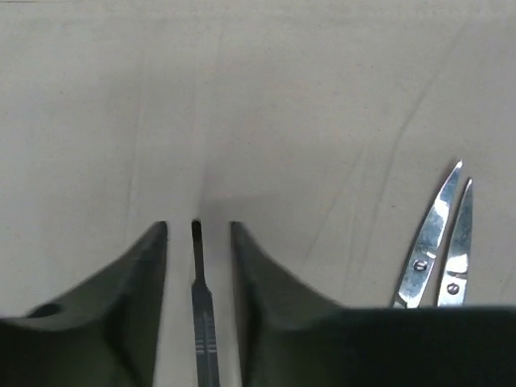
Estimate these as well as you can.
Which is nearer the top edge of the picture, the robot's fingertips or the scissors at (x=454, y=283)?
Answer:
The robot's fingertips
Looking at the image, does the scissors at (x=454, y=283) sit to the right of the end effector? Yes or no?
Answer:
Yes
